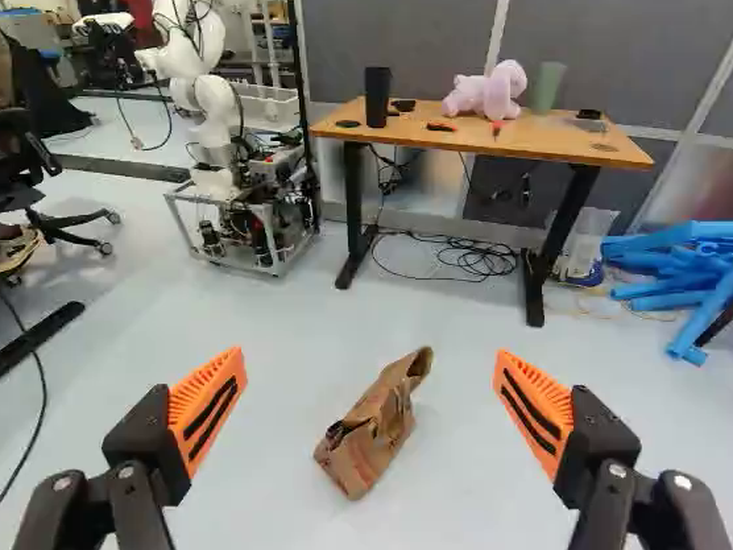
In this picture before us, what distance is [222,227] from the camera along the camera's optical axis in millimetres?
1641

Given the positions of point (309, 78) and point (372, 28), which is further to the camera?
point (309, 78)

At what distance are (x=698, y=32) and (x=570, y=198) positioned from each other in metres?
0.71

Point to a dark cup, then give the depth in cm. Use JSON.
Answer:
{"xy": [375, 98], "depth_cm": 98.8}

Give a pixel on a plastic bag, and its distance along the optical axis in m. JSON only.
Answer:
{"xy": [580, 252], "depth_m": 1.356}

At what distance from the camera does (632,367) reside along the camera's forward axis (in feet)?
3.66

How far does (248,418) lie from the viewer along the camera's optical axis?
1.01 meters

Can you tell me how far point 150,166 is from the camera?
8.762ft

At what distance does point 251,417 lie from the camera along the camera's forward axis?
101.7 cm

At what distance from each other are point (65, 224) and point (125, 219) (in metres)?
0.33

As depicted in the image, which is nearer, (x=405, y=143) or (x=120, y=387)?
(x=405, y=143)

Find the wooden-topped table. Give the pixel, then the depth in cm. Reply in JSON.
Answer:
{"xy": [570, 148], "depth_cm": 94.9}

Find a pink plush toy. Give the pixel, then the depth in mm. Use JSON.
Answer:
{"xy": [491, 92], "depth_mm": 1136}

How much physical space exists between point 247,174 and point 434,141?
0.75m

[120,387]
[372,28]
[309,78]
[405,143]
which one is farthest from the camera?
[309,78]

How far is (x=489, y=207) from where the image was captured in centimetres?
164.5

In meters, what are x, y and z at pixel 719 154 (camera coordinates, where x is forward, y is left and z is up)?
(1.227, -1.419, 0.485)

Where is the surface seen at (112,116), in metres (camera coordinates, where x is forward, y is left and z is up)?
(3.912, 3.095, 1.930)

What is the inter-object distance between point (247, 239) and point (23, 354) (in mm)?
977

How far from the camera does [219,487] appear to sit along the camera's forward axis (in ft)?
2.81

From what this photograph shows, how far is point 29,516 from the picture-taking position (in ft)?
0.28

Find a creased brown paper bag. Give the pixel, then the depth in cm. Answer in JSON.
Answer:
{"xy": [377, 424], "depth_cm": 73.1}

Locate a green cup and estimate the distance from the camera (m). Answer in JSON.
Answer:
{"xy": [550, 83], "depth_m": 1.192}
